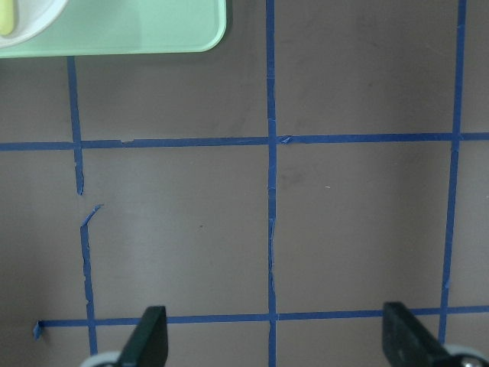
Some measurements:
how far r the fingers from the plate at pixel (34, 14)
[cm] Tell me briefly.
Answer: About 44.7 centimeters.
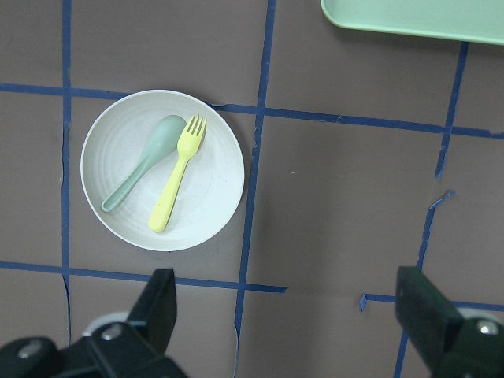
how far r the fingers from the fork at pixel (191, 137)
[cm] Tell me briefly.
Answer: About 31.5 centimeters.
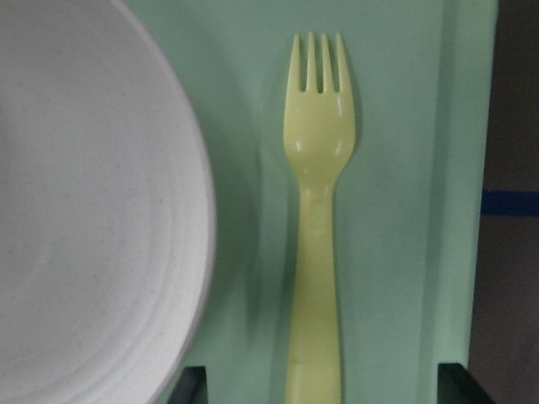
how far r the fingers from the fork
[cm] Tell me briefly.
Answer: About 9.1 centimeters.
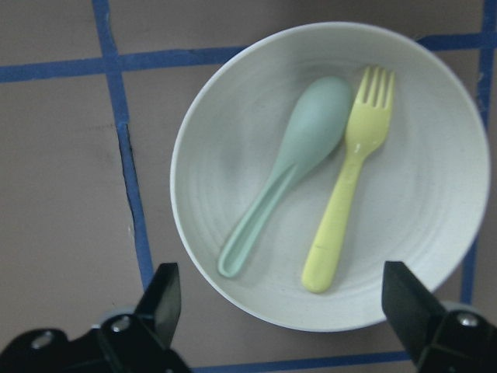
how far r the fingers from the fork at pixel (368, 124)
[cm] Tell me briefly.
Answer: About 11.4 centimeters.
